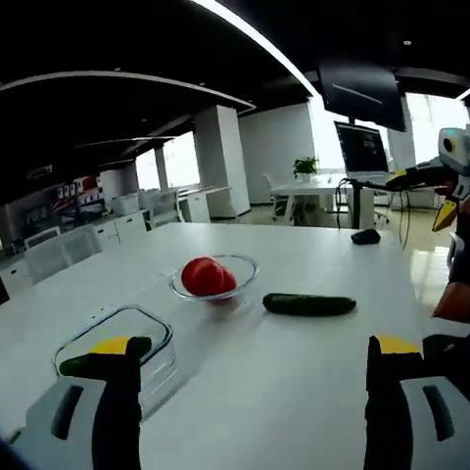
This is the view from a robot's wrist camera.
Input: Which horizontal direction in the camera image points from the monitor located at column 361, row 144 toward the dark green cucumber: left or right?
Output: Left
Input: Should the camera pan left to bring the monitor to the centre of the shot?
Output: No
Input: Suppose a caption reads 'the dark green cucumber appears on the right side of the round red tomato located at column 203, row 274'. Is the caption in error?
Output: No
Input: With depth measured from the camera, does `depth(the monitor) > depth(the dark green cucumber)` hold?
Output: Yes
